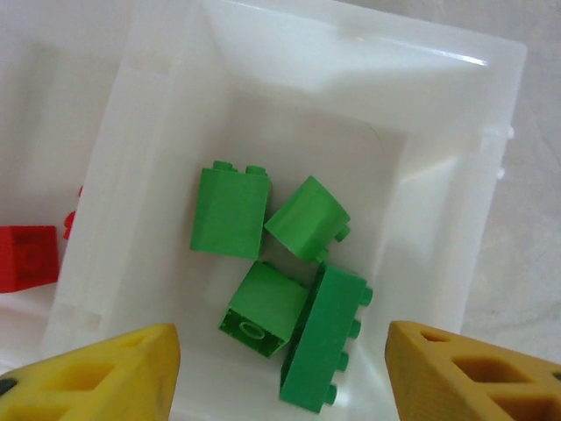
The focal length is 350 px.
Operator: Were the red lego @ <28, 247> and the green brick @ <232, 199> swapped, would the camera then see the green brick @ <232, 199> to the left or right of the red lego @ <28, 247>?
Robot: left
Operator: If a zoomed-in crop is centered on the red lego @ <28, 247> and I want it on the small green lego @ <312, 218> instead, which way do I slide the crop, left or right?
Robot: right
